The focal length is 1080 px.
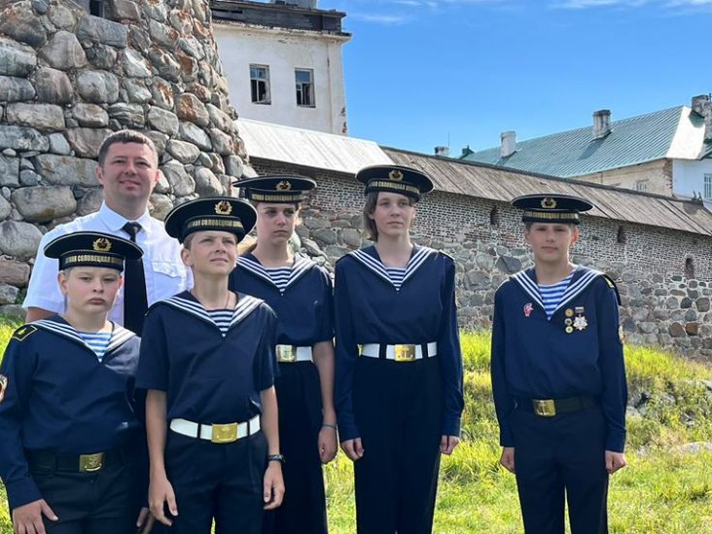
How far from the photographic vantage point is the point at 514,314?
406 cm

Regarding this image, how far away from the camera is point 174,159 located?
10249 millimetres

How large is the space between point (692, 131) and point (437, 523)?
2796 centimetres

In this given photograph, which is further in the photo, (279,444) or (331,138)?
(331,138)

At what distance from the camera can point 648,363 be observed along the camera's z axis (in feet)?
39.2

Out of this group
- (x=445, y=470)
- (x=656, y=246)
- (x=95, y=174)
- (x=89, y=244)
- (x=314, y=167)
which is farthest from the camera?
(x=656, y=246)

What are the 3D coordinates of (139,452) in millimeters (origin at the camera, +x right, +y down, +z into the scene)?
(-705, 610, 3596)

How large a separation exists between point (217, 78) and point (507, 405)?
8007 mm

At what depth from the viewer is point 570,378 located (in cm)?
389

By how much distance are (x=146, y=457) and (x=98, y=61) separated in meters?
6.85

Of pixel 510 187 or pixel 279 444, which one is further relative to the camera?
pixel 510 187

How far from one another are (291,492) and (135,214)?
1.29 meters

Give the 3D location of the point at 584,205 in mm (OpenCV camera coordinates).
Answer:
(854, -230, 3971)

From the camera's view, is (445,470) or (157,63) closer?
(445,470)

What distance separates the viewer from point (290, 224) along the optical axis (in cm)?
412

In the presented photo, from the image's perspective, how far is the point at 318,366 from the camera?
4.11m

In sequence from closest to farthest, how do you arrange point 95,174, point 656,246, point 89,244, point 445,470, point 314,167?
1. point 89,244
2. point 445,470
3. point 95,174
4. point 314,167
5. point 656,246

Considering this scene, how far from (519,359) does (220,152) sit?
750cm

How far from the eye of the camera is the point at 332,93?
25.7 m

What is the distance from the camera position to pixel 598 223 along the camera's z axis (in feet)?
52.0

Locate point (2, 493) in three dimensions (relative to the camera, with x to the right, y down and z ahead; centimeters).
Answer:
(-202, 130, 635)

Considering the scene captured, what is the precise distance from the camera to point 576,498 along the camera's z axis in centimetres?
391

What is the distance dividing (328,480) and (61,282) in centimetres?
405
